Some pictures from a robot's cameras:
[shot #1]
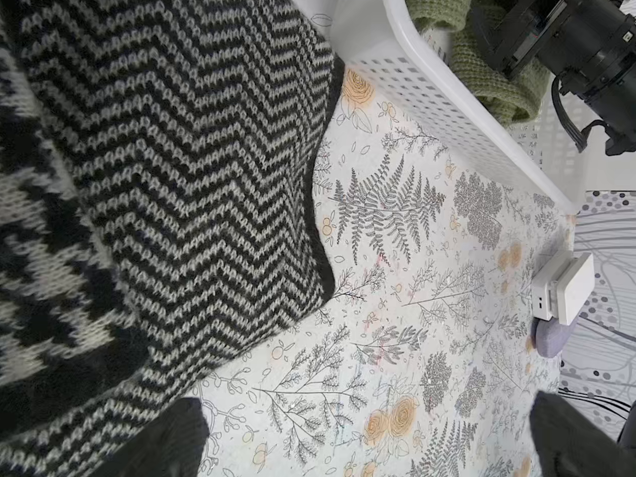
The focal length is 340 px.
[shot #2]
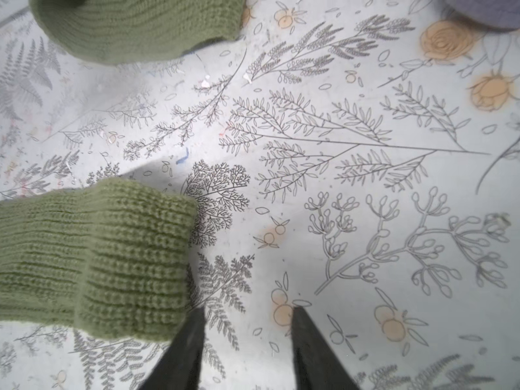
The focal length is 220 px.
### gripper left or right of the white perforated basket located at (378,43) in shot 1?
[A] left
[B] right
[A]

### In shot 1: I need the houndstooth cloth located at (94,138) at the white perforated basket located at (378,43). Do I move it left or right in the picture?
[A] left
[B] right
[B]

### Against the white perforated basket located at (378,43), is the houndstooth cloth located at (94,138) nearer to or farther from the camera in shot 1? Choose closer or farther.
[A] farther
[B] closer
[B]

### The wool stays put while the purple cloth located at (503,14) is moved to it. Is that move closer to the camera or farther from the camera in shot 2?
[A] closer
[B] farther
[B]

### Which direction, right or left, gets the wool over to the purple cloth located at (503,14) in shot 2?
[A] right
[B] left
[A]

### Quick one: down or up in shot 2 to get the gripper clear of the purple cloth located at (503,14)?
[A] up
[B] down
[B]

